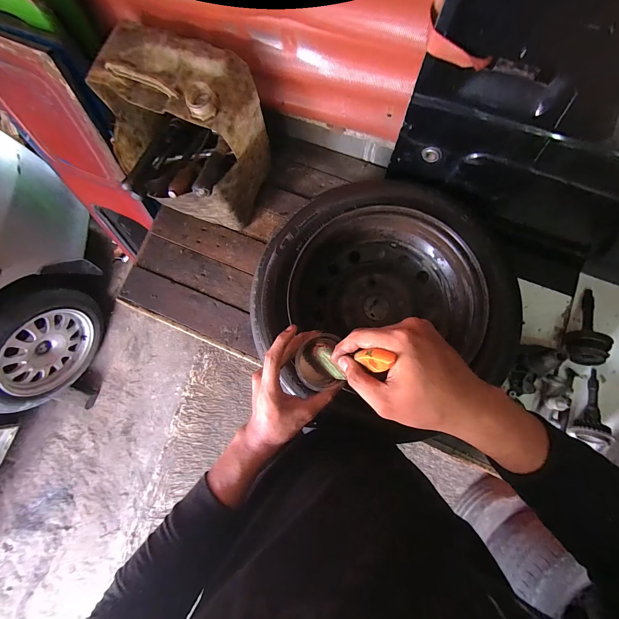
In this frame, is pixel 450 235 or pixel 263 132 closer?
pixel 450 235

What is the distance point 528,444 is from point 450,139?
1.698ft

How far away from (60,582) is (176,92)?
198.8cm

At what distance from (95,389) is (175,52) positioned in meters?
1.548

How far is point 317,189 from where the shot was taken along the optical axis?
806mm

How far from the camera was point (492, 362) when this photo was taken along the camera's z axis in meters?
0.536

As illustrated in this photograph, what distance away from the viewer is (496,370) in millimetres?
538

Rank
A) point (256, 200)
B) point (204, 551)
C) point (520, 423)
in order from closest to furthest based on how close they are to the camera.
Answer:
point (520, 423), point (204, 551), point (256, 200)

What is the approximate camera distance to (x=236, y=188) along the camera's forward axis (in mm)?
651

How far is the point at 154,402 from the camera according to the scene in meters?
1.457

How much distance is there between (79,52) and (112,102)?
0.110 meters

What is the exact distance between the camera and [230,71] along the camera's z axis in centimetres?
52.3

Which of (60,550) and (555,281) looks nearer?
(555,281)

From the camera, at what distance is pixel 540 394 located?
2.157 ft

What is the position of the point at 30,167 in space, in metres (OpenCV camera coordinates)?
(-1.009, -0.512, 1.035)

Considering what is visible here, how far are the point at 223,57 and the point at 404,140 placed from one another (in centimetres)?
36.3

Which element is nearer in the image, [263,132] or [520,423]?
[520,423]

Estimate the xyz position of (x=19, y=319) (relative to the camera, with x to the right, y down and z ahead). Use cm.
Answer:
(-111.0, 3.7, 109.6)

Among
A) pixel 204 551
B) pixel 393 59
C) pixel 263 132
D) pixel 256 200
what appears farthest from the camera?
pixel 256 200

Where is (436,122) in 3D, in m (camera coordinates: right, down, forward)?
(0.218, -0.322, 0.492)

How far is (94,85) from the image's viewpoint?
54.5 centimetres

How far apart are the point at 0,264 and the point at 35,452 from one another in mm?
1019

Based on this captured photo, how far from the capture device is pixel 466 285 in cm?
57.6
